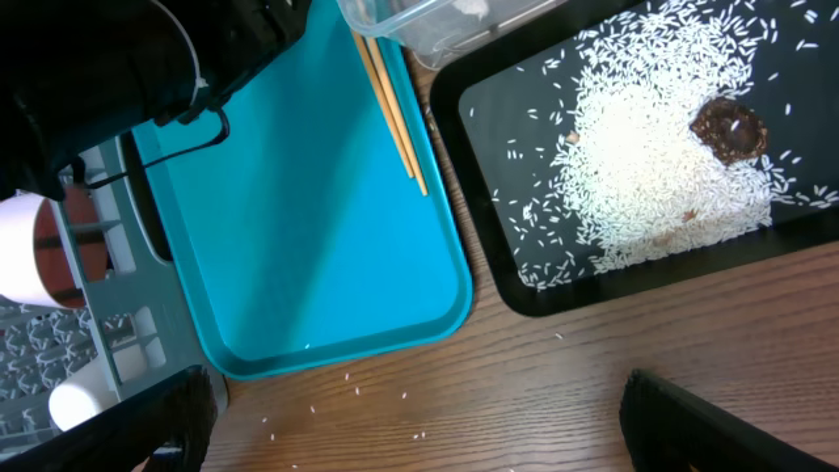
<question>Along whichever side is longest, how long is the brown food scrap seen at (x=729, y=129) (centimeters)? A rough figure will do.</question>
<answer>4</answer>
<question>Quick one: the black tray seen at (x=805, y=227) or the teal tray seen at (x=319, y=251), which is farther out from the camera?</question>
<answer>teal tray</answer>
